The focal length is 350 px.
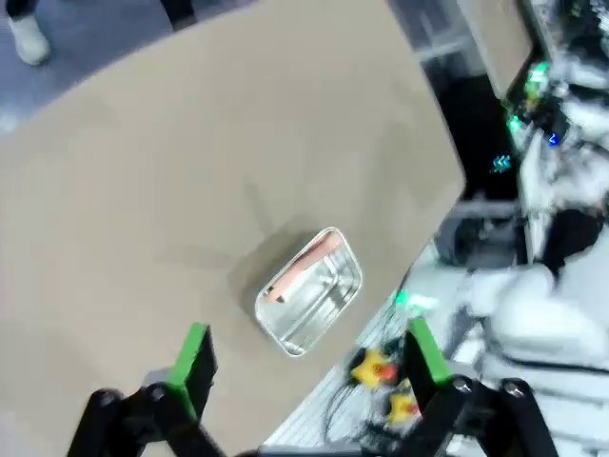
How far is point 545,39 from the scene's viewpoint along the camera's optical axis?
2421 millimetres

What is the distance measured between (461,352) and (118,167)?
1231 mm

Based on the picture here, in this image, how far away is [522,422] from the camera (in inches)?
2.93

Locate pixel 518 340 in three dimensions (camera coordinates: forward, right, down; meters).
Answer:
(0.683, 0.508, 0.252)

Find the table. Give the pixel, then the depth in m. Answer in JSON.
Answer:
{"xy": [143, 209], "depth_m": 0.399}

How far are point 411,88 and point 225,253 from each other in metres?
0.566

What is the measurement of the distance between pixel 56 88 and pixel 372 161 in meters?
1.121

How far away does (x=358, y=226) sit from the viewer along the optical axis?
0.627 metres

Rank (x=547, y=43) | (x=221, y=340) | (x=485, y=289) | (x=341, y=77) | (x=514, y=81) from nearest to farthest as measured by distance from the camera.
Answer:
(x=221, y=340) < (x=341, y=77) < (x=485, y=289) < (x=514, y=81) < (x=547, y=43)

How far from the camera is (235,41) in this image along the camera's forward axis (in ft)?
1.507

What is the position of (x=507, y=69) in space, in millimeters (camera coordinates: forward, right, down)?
(1445, 1069, -862)

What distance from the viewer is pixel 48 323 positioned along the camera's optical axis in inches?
12.70

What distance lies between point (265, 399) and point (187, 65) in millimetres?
517

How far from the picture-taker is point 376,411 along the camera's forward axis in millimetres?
916

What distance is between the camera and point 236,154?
0.475 metres

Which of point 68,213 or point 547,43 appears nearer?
point 68,213

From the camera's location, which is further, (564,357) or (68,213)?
(564,357)

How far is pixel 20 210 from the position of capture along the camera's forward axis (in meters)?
0.303
